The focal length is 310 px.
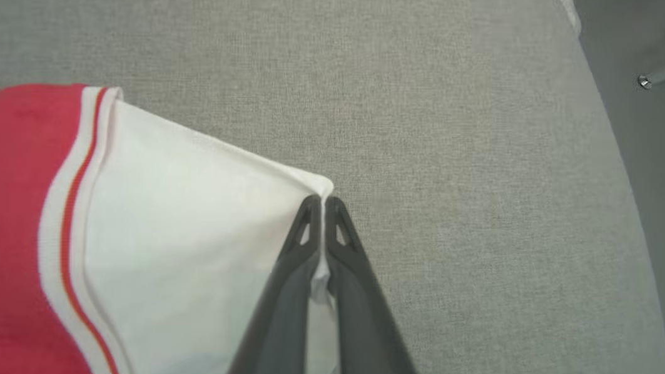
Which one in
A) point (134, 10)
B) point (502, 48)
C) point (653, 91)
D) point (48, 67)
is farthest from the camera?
point (653, 91)

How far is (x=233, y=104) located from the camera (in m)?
0.187

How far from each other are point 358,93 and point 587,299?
19.4cm

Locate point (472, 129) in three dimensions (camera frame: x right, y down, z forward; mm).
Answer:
(94, -39, 213)

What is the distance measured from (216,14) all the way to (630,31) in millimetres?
1051

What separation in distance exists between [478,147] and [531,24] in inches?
5.37

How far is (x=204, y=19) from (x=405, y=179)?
0.571 ft

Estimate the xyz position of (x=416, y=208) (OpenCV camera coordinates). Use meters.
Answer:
(0.051, 0.013, 0.192)

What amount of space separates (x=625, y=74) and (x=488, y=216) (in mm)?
844

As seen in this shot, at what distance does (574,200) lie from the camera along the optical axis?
0.704ft

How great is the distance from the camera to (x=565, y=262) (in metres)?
0.202

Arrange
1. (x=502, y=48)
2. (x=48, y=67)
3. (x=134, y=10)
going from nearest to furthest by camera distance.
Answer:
1. (x=48, y=67)
2. (x=134, y=10)
3. (x=502, y=48)

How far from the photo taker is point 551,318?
192 mm

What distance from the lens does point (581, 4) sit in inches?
31.09

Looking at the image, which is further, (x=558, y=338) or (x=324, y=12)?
(x=324, y=12)

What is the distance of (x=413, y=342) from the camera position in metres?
0.175

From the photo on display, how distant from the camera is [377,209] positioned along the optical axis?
187 millimetres

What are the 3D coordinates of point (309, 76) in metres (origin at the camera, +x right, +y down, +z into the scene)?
(-0.015, -0.073, 0.201)

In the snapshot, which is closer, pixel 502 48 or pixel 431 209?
pixel 431 209

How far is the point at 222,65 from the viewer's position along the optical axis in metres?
0.193

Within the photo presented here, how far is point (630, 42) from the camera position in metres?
0.765

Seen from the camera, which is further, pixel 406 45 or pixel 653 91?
pixel 653 91

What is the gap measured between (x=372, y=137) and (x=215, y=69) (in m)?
0.111
